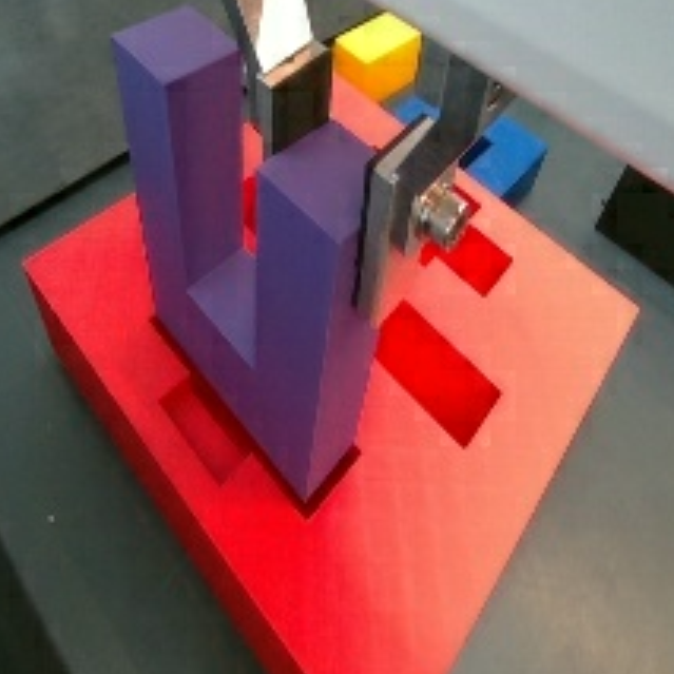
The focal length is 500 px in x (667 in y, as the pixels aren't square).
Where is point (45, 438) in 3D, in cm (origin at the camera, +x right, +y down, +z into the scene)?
(-15.1, 3.9, 24.6)

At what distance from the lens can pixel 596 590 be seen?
25.2cm

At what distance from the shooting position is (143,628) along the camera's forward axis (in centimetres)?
20.9

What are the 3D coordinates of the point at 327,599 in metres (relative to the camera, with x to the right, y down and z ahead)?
(-0.004, 0.071, 0.177)

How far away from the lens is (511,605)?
0.242 meters

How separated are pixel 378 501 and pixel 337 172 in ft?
0.350

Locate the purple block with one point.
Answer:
[251,257]

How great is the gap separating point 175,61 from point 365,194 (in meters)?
0.077

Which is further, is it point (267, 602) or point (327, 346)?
point (267, 602)

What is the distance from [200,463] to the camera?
19.5 cm

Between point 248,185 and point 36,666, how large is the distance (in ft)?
0.673

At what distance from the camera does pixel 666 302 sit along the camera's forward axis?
1.211 feet

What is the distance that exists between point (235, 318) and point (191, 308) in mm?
20

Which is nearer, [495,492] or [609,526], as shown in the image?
[495,492]

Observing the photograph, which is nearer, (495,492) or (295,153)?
(295,153)

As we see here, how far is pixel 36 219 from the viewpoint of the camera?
32.2 centimetres

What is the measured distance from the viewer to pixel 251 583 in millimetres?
176

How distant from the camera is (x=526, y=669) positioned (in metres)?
0.228
